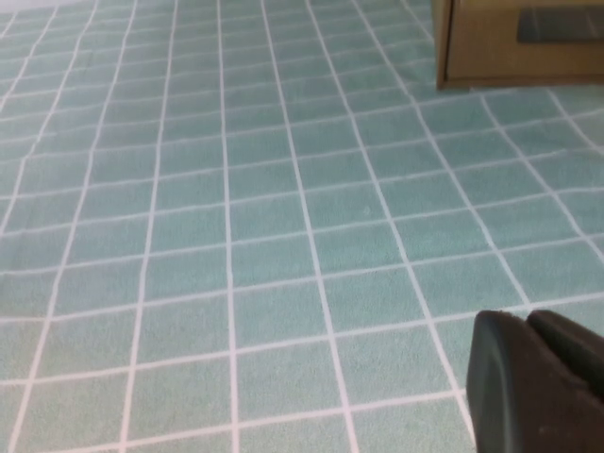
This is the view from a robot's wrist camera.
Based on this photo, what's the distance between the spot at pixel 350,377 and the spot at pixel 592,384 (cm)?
18.0
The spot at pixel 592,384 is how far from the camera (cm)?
8.7
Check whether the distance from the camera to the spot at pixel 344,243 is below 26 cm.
No.
